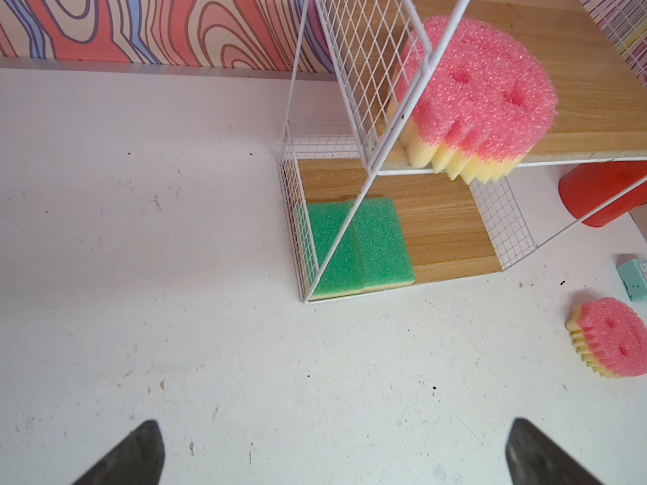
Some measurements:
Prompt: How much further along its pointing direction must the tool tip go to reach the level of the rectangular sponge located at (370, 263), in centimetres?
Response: The rectangular sponge located at (370, 263): 31.0 centimetres.

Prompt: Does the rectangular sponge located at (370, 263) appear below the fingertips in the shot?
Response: No.

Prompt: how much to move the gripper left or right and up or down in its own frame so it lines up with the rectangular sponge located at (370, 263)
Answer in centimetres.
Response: Move 4.7 centimetres right and 12.6 centimetres down.

